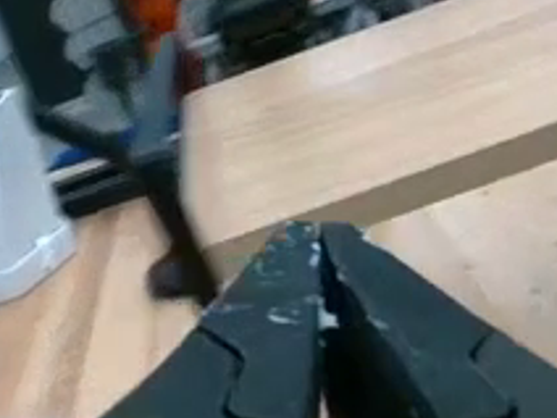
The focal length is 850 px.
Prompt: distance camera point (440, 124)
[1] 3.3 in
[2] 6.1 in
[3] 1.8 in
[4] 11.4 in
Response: 4

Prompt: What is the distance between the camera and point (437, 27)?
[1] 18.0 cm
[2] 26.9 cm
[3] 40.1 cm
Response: 3

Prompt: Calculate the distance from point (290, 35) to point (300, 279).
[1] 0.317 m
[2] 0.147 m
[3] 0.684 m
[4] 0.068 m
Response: 3

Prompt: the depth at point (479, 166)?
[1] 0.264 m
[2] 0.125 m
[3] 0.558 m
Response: 1

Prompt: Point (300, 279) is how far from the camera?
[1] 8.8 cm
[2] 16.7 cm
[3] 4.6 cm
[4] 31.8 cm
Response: 1

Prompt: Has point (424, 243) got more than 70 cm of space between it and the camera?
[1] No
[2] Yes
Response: 1

